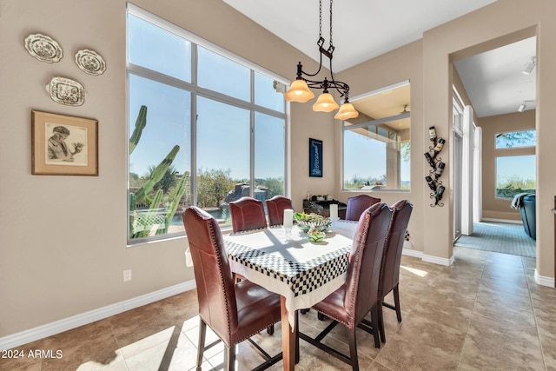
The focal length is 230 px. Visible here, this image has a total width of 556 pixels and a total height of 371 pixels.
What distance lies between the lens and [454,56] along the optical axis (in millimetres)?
3535

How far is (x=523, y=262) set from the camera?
3564 millimetres

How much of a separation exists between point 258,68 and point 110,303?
11.5 ft

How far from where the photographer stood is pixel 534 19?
2873 mm

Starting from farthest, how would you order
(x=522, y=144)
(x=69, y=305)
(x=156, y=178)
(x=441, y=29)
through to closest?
(x=522, y=144) > (x=441, y=29) > (x=156, y=178) > (x=69, y=305)

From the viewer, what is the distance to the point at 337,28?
3.61 metres

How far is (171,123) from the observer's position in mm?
2787

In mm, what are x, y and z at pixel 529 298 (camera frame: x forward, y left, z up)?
(2521, -2712, -1218)

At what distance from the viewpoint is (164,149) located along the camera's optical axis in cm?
272

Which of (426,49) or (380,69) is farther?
(380,69)

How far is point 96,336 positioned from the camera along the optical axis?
6.36ft

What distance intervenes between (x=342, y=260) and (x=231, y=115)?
263cm

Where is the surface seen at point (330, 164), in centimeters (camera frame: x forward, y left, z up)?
(505, -114, 45)

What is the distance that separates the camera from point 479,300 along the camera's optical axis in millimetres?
2494

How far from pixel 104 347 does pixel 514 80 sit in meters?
8.09

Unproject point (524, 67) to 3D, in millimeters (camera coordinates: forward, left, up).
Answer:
(4520, -4761, 2284)

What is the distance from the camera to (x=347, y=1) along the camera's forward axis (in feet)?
10.1

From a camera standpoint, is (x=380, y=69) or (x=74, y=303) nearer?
(x=74, y=303)

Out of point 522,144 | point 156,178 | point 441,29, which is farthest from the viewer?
point 522,144

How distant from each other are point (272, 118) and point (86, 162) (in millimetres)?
2654

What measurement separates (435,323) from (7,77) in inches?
160

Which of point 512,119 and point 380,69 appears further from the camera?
point 512,119

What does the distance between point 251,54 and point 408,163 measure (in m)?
3.17
